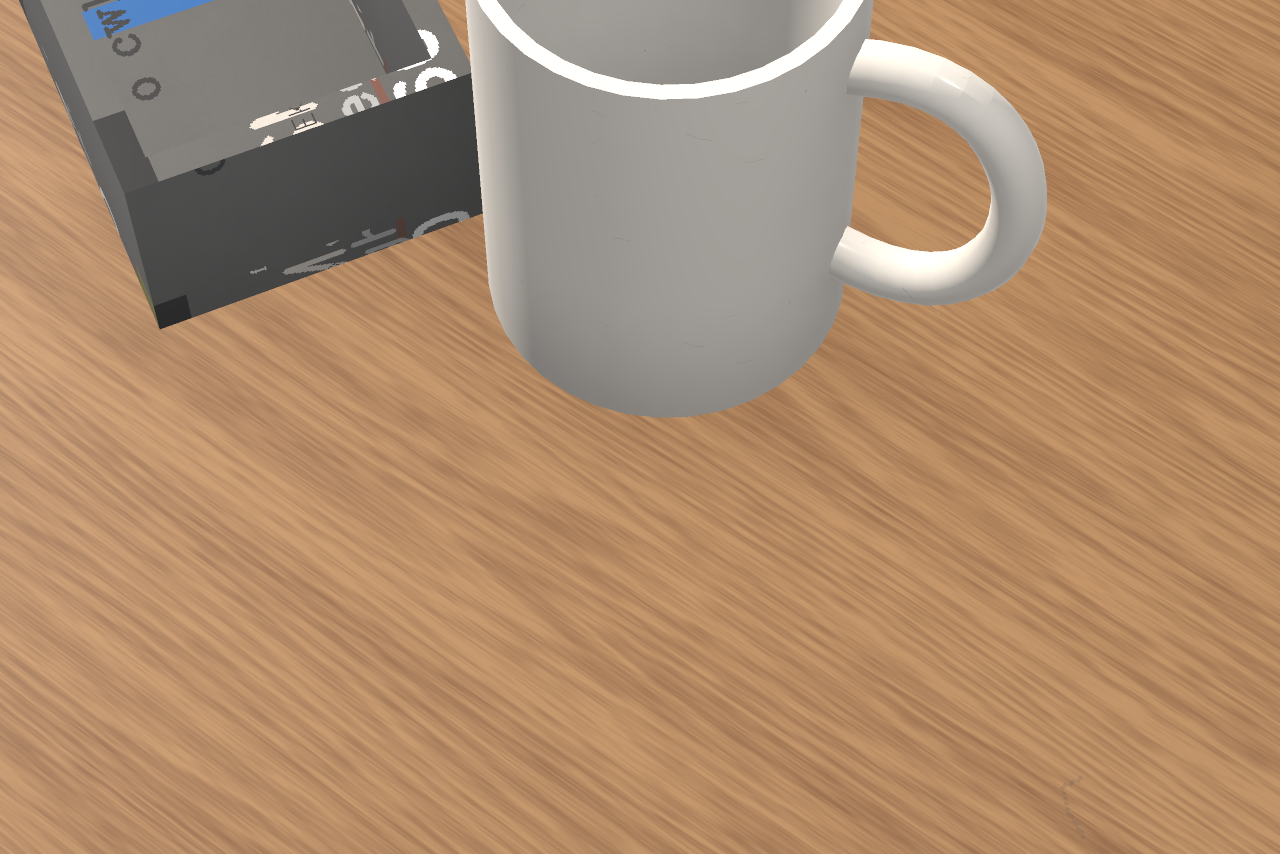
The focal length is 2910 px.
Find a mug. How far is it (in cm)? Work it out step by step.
Pixel: (709, 188)
Endpoints: (483, 209), (1046, 209)
Apparent size = 1046 - 483 = 563 px
Real size ≈ 10.4 cm
Distance from the camera = focal length · real size / apparent size = 2910 · 10.4 / 563 = 53.8 cm
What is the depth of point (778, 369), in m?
0.557
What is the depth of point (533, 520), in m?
0.547
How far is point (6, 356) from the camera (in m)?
0.566
